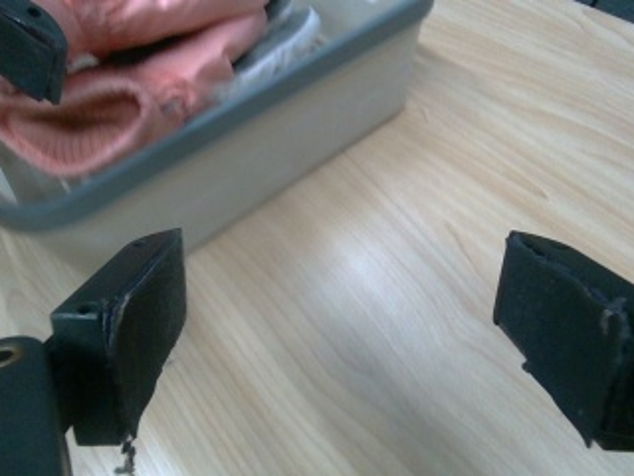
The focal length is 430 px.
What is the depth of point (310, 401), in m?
0.206
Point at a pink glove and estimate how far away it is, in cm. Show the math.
Position in the image: (127, 104)
Endpoints: (7, 144), (232, 72)
Apparent size = √((232 - 7)² + (144 - 72)²) = 236 px
Real size ≈ 12.3 cm
Distance = focal length × real size / apparent size = 430 × 12.3 / 236 = 22.4 cm
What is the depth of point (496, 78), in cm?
31.5
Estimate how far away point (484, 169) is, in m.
0.271
